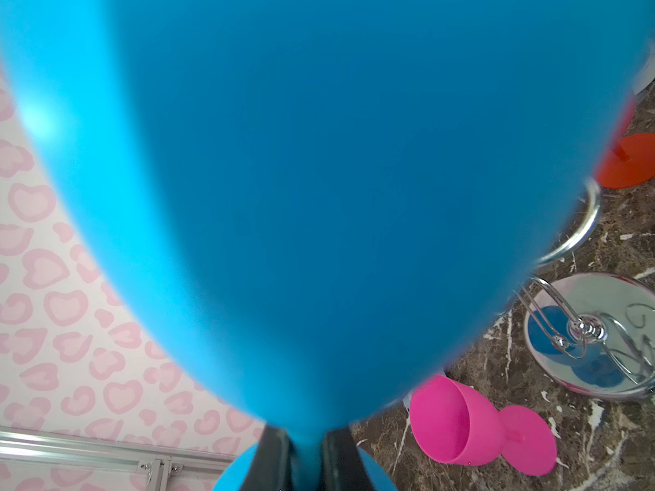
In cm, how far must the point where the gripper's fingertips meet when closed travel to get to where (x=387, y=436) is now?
59.1

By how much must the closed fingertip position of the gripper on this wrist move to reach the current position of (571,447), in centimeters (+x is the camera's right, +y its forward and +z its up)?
(29.9, 26.3, -17.5)

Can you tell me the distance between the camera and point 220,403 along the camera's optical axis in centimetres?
63.3

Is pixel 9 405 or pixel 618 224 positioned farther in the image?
pixel 9 405

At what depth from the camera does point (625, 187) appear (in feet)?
1.32

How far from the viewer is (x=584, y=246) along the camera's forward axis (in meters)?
0.42

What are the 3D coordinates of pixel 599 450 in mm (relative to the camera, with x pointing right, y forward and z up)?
(304, 338, -216)

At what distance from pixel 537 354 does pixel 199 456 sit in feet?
2.27

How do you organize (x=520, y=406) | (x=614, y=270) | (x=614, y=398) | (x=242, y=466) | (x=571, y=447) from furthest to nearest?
(x=520, y=406)
(x=614, y=270)
(x=571, y=447)
(x=614, y=398)
(x=242, y=466)

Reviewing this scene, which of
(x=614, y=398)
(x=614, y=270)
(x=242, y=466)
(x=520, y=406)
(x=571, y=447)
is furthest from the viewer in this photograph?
(x=520, y=406)

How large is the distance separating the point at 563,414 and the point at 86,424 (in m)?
0.82

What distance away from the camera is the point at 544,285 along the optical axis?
36.8 cm

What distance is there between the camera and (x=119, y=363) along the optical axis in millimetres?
542

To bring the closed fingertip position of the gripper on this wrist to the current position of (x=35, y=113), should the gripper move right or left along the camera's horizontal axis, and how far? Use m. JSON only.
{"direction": "left", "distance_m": 0.038}

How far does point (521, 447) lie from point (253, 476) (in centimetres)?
47.5

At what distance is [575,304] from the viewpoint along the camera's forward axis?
38.5cm

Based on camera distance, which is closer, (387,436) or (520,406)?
(520,406)

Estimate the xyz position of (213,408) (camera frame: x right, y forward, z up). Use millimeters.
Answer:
(-269, 627, -359)

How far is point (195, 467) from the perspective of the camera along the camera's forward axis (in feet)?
1.94

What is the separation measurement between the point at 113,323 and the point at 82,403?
0.532ft

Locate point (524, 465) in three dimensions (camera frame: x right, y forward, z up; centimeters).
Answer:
(25.5, 38.3, -26.9)

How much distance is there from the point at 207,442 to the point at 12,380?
0.40m

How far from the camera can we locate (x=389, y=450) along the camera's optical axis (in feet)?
1.84

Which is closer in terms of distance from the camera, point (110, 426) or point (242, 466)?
point (242, 466)

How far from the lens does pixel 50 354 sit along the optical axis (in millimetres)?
493

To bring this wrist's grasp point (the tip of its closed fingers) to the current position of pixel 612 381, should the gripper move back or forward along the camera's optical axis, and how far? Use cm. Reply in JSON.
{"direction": "forward", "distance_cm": 24.0}

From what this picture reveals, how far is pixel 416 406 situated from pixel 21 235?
71.8 centimetres
